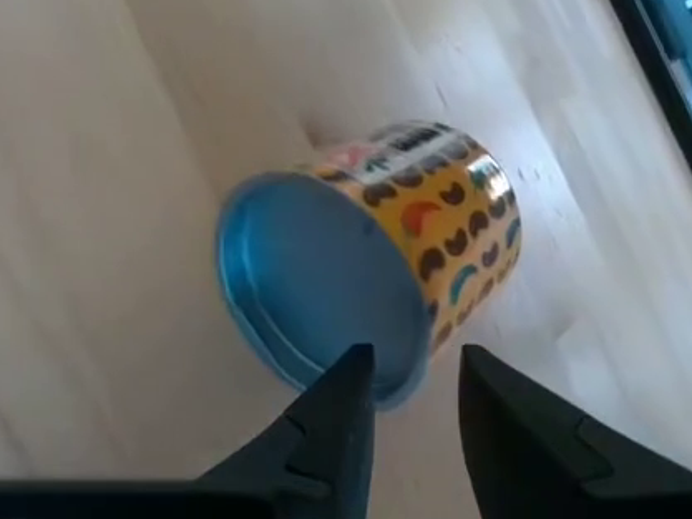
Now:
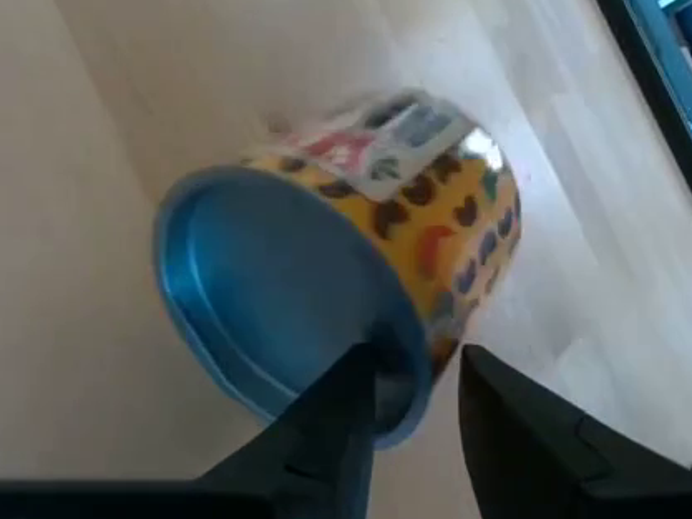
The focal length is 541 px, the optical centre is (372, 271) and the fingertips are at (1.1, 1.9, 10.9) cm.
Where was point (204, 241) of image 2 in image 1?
[256, 237]
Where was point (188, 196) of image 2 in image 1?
[245, 196]
